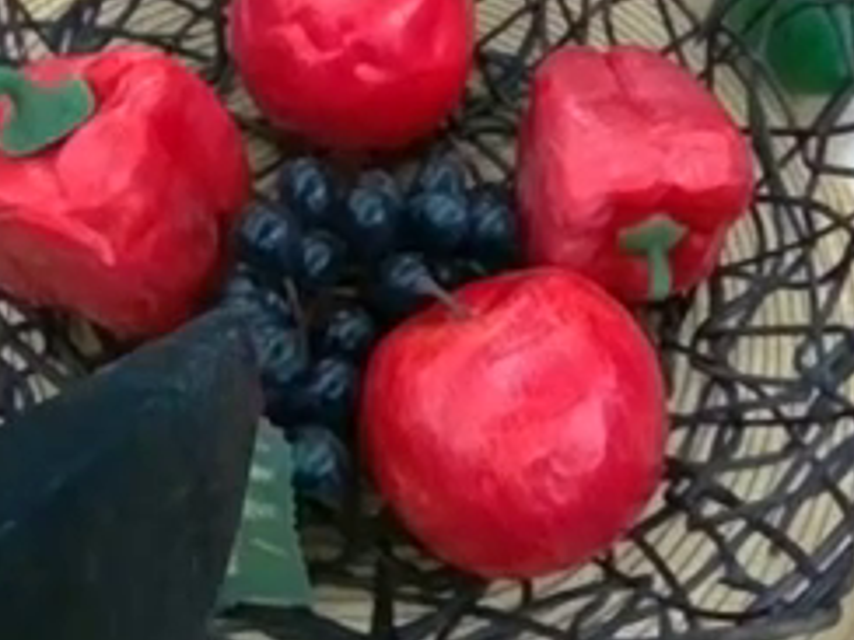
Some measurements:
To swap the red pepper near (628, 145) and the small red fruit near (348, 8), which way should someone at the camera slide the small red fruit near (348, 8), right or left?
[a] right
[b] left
[a]
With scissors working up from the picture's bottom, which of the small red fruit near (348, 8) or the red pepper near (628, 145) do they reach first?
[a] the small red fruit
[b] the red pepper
[b]
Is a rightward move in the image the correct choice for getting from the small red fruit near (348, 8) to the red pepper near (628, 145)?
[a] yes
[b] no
[a]
